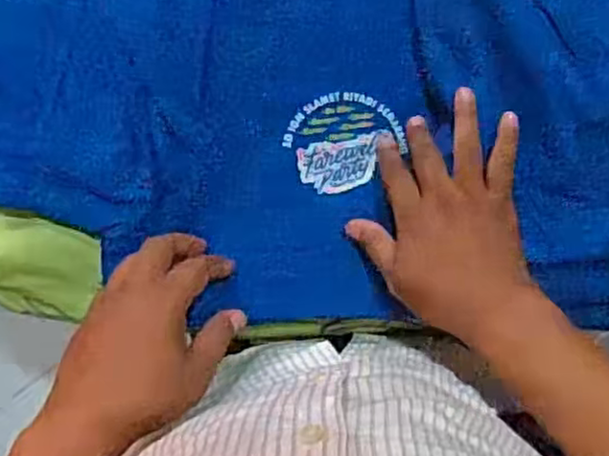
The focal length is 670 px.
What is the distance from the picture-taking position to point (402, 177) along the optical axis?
515 mm

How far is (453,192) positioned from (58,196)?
0.299m

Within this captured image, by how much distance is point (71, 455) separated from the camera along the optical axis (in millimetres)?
424

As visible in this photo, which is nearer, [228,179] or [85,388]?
[85,388]

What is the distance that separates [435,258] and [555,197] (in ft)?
0.420

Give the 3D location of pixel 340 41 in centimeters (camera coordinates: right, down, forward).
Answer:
(3.1, -15.4, 53.7)

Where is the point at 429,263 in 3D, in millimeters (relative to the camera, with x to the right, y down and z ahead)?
(91, 25, 482)

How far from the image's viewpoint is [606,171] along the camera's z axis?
0.520 meters

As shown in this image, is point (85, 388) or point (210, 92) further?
point (210, 92)

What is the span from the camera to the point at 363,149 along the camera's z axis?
21.58 inches

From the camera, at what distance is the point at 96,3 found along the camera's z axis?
526mm

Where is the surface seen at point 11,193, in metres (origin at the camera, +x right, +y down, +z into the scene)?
(-0.217, -0.028, 0.528)

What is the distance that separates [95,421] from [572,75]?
42.3cm

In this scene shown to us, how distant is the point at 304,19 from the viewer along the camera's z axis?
1.756ft

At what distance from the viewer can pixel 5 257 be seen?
543 millimetres

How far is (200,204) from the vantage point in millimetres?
546

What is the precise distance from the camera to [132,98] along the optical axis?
1.752 ft

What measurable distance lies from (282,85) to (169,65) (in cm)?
8.9

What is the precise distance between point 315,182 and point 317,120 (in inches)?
2.00

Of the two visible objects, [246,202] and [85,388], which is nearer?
[85,388]

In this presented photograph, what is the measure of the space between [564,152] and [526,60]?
8.1 cm
